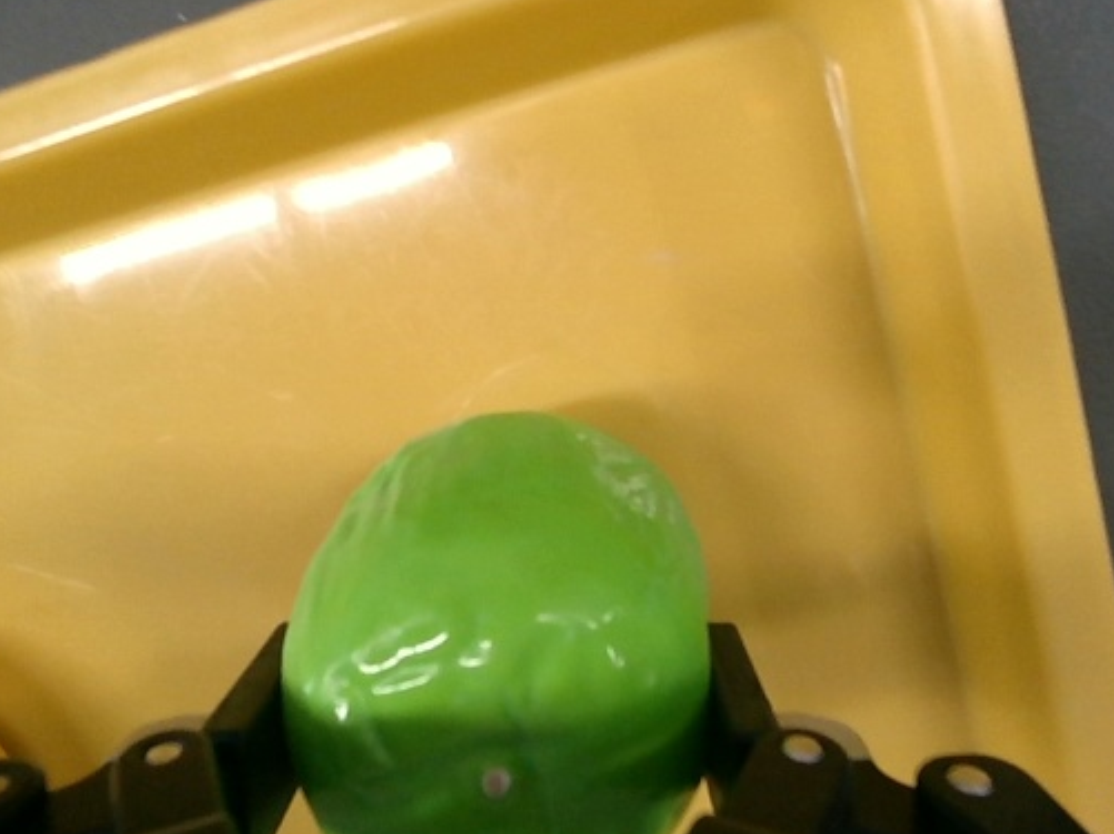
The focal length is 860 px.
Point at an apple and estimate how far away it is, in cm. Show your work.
Location: (496, 643)
Edges: (283, 656), (710, 656)
Size in the image = 710 - 283 = 427 px
True size ≈ 6.5 cm
Depth = focal length · true size / size in the image = 860 · 6.5 / 427 = 13.1 cm
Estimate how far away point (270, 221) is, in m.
0.19
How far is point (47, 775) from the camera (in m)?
0.23
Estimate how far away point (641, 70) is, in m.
0.18
